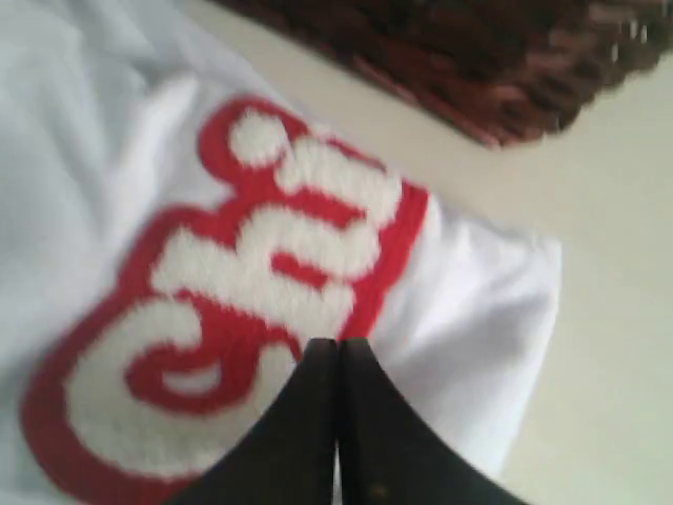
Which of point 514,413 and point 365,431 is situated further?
point 514,413

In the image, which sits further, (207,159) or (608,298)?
(608,298)

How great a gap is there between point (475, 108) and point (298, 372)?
19.5cm

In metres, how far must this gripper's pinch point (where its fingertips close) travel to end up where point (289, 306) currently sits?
0.057

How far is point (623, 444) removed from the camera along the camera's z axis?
23.1cm

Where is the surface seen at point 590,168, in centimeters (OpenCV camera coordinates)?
(13.7, -3.4, 28.0)

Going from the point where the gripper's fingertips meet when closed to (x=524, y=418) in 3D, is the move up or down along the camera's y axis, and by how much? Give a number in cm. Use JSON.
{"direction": "down", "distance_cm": 4.4}

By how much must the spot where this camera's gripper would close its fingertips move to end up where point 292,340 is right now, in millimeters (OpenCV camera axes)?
(-16, 2, 53)

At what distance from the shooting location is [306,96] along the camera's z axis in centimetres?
23.6

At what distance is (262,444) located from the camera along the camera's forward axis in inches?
2.93

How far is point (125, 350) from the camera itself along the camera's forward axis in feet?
0.527

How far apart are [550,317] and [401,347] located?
81 millimetres

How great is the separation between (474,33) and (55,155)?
167 mm

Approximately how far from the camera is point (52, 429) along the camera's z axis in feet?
0.495

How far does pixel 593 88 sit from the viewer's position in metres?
0.231

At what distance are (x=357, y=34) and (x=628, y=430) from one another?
0.710 ft

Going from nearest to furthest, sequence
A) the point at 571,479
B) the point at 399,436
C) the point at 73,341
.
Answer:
the point at 399,436
the point at 73,341
the point at 571,479

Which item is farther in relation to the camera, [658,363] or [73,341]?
[658,363]

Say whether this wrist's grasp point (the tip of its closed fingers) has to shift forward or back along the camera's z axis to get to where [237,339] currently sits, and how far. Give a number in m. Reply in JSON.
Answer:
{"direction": "forward", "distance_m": 0.049}

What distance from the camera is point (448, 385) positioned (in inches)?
7.48

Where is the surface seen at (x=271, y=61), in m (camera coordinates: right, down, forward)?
(-0.029, -0.077, 0.236)

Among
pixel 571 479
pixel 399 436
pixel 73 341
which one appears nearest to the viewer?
pixel 399 436

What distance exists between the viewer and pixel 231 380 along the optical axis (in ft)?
0.547

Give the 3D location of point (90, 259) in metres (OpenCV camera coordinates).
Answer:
(-0.077, 0.009, 0.164)

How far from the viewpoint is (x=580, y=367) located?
0.236 metres

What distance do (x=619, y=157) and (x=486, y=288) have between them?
127 mm

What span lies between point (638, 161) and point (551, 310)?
4.74 inches
